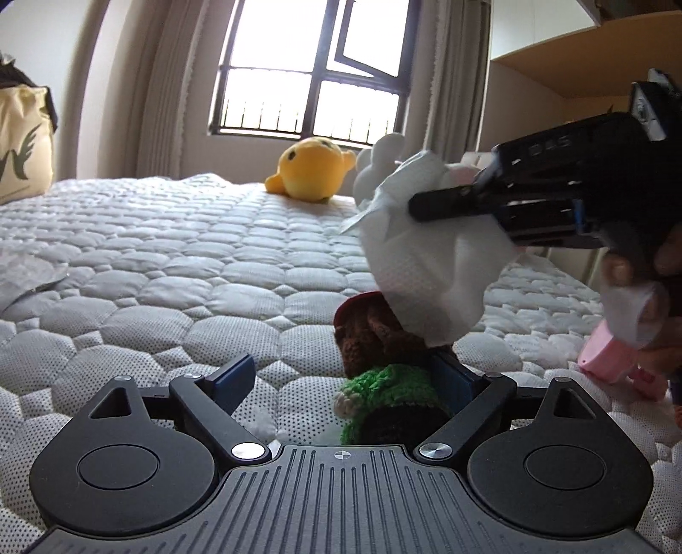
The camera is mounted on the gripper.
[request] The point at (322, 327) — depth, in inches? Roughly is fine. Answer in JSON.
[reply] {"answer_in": 11}
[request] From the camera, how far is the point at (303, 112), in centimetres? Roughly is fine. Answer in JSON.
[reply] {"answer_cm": 203}
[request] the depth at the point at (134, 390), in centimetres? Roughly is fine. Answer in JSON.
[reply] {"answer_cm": 7}
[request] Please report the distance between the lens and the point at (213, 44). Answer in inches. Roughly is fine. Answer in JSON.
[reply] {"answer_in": 66}
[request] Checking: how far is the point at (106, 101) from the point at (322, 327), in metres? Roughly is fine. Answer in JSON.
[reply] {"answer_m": 2.08}
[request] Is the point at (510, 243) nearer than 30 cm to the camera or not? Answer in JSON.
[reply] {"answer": true}
